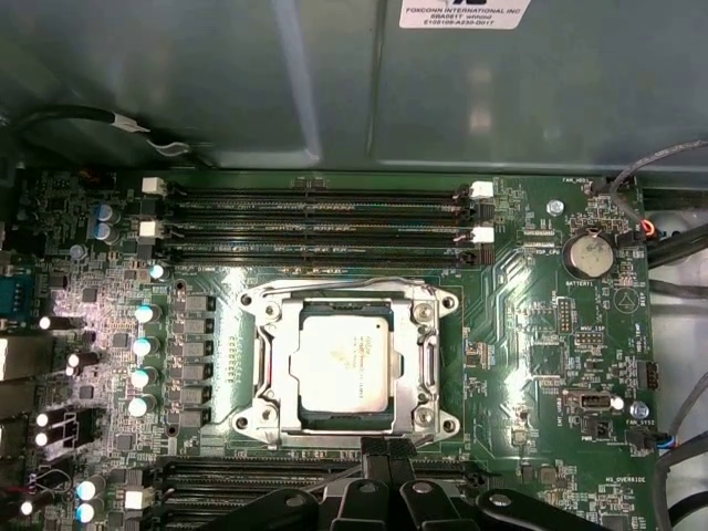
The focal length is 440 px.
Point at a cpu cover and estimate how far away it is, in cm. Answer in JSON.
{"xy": [423, 358], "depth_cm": 19.6}
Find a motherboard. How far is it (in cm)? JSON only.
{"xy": [531, 333], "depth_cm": 20.4}
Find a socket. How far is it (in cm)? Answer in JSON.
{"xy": [345, 358], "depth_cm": 19.4}
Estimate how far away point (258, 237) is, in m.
0.207
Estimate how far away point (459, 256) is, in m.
0.199
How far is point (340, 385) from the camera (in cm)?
19.3
